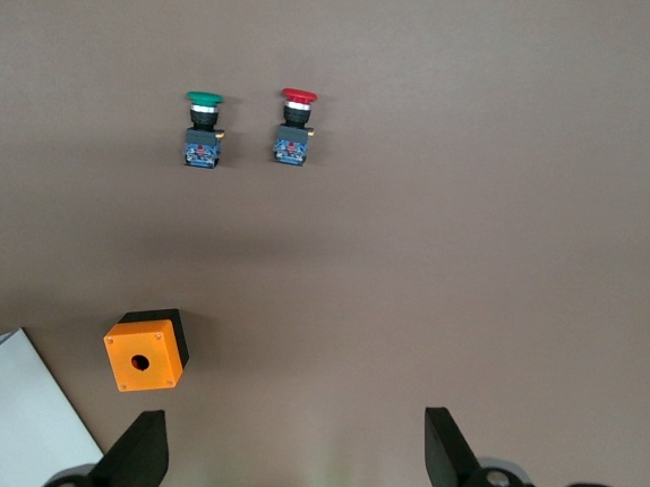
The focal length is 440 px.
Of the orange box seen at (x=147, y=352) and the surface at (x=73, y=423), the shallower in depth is the orange box seen at (x=147, y=352).
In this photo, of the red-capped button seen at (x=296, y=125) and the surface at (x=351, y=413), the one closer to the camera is the red-capped button seen at (x=296, y=125).
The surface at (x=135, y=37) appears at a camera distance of 47.2 cm.
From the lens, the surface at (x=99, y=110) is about 49.4 cm away.
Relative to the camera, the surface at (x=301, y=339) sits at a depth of 58.5 cm.
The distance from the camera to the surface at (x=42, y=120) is 49.7 cm.
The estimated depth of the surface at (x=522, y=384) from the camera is 60.8 cm.
